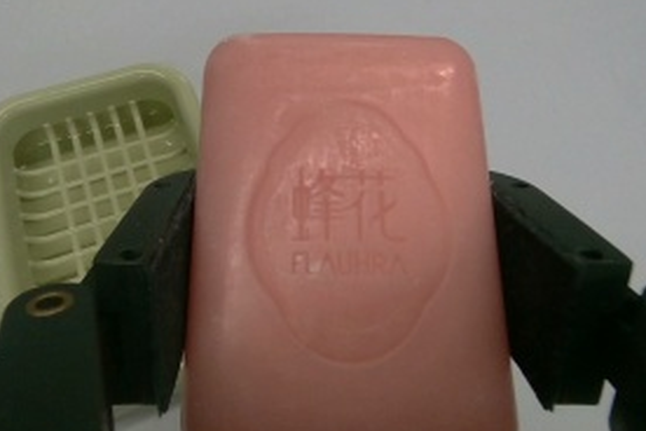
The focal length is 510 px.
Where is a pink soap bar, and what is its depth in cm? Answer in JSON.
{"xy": [347, 350], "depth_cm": 6.8}
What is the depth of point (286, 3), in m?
0.267
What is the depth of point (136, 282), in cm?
6.4
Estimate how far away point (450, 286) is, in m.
0.071
